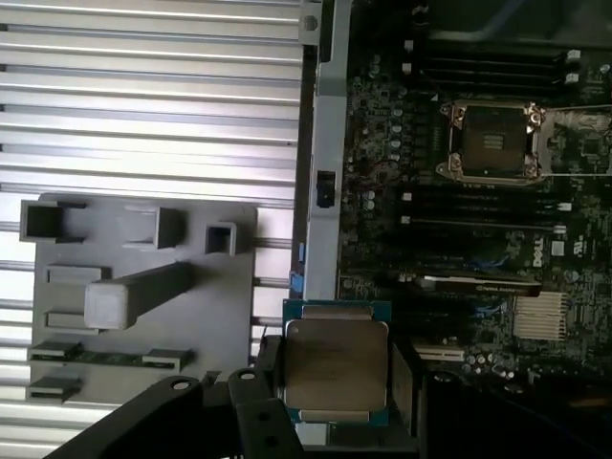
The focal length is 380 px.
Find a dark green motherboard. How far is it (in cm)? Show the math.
Location: (382, 192)
Edge pixels: (475, 45), (475, 376)
Apparent size = 376 - 45 = 331 px
Actual size ≈ 31.0 cm
Depth = focal length · actual size / apparent size = 380 · 31.0 / 331 = 35.6 cm
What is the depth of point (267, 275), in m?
0.377
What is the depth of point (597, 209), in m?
0.352
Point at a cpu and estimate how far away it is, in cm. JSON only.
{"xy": [334, 361], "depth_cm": 15.6}
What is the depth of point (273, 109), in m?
0.373
